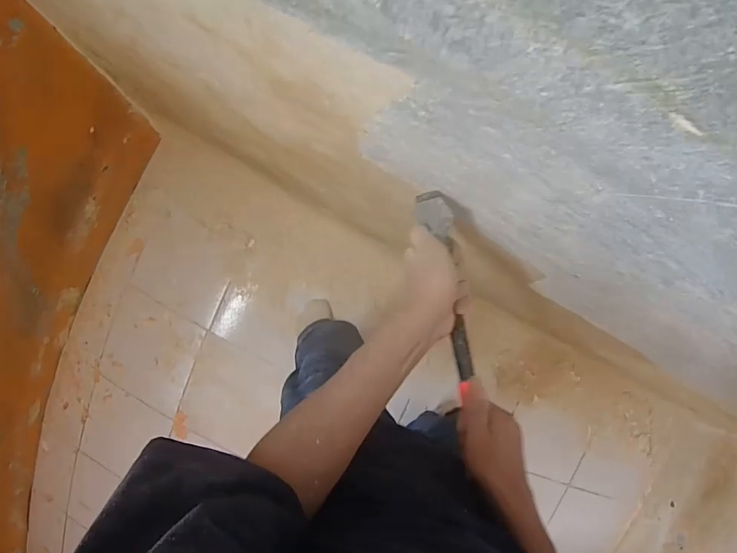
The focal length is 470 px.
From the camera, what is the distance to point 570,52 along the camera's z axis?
15.7 centimetres

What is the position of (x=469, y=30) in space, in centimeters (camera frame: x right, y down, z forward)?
(4.1, -10.9, 18.2)

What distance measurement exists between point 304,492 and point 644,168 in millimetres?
345

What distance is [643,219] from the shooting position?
10.23 inches

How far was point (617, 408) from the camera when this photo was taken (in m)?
1.36

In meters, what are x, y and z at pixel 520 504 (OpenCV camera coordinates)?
(0.149, 0.239, 0.423)

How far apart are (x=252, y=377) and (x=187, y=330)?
24.9cm

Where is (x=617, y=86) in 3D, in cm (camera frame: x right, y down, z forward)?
(9.9, -7.8, 15.8)

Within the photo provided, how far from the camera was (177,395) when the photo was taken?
1.32 meters

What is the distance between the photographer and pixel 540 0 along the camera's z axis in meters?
0.14

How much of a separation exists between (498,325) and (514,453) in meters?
0.97

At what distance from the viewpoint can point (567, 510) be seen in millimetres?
1352

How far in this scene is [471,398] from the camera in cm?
47.6

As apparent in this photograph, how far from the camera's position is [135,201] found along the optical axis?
53.70 inches

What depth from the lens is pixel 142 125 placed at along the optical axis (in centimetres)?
122.9

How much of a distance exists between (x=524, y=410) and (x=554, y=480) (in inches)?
11.80

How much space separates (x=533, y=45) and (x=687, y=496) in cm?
170.5
